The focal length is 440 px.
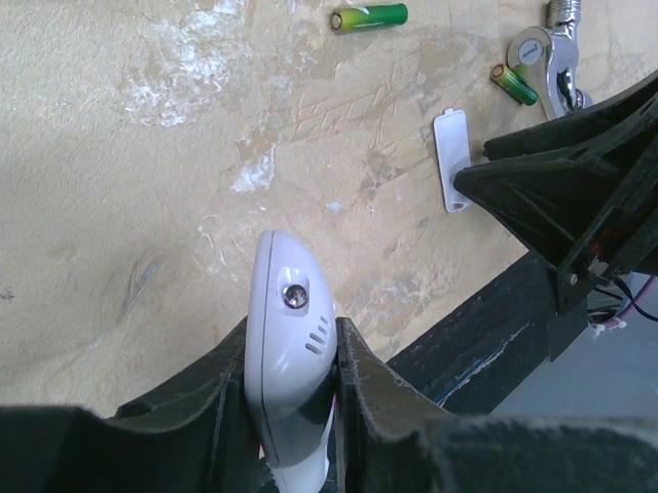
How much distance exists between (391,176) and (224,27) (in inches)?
4.55

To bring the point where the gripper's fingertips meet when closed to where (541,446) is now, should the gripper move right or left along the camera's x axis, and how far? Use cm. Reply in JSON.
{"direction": "right", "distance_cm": 2.4}

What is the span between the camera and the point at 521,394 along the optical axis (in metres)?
0.379

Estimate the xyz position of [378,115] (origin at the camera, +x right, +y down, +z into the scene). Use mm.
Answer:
(27, -70, 238)

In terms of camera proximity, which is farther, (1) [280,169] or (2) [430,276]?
(2) [430,276]

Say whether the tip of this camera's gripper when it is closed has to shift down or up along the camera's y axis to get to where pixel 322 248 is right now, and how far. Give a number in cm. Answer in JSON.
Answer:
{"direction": "up", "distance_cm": 2.5}

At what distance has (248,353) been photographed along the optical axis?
0.091m

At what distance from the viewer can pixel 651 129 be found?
0.174 meters

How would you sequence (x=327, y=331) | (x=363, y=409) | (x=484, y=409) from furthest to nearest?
(x=484, y=409)
(x=327, y=331)
(x=363, y=409)

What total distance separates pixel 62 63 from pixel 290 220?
112mm

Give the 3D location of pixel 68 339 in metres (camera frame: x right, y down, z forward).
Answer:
(-0.103, 0.037, 0.171)

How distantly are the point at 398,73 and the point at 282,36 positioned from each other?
0.072 metres

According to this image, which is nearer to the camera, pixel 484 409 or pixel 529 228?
pixel 529 228

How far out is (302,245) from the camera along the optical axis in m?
0.110

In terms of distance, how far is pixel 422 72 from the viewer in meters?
0.250

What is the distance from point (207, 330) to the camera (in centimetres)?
20.4

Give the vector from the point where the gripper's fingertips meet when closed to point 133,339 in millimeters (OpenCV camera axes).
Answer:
(-74, 14, 37)

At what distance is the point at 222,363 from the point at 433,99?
0.700 feet

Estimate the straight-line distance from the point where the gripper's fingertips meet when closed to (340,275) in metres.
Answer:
0.097

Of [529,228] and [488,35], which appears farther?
[488,35]

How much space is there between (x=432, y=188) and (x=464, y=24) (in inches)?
3.88

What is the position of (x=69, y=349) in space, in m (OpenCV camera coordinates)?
(-0.103, 0.041, 0.172)

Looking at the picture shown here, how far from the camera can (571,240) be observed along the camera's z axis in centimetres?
23.3

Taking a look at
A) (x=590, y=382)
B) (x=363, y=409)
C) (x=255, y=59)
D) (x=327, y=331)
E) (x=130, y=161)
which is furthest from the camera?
(x=590, y=382)

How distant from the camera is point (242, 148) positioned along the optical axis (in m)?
0.198

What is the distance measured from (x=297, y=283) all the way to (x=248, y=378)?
23 millimetres

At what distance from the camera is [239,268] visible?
0.207 m
